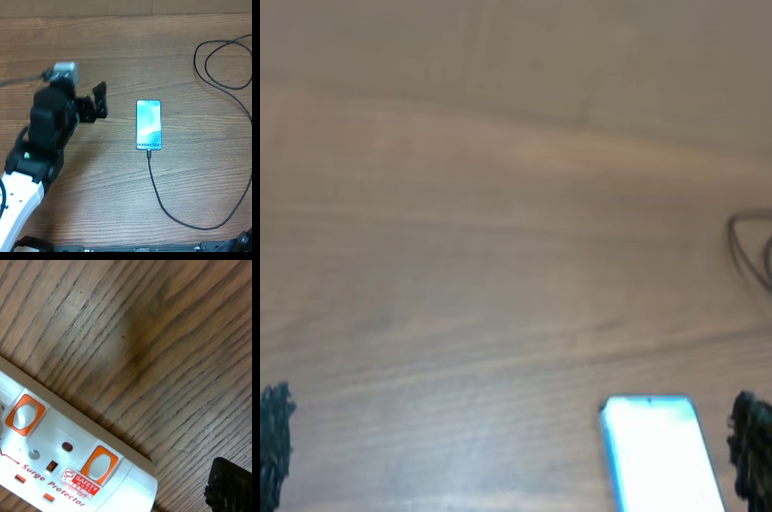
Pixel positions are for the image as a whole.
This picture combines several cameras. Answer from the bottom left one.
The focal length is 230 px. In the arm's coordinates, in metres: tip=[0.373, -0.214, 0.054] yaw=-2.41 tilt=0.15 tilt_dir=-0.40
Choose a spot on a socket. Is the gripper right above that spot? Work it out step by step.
Socket: pixel (62, 428)
Going straight down, the gripper lands at: (107, 410)
Error right in the picture: about -0.026 m
Error up in the picture: about -0.004 m
Picture right, in the arm's axes = (cos(yaw), sin(yaw)) = (cos(-2.41), sin(-2.41)) = (-0.744, -0.668)
Picture up, in the arm's axes = (-sin(yaw), cos(yaw)) = (0.668, -0.744)
Move = error right * picture right + error up * picture up = -0.026 * (-0.744, -0.668) + (-0.004) * (0.668, -0.744) = (0.017, 0.020) m
New position = tip + move = (0.373, -0.214) + (0.017, 0.020) = (0.390, -0.194) m
Distance to move = sqrt(0.017^2 + 0.020^2) = 0.026 m
Lined up (within 0.02 m)? 0.026 >= 0.02, so no
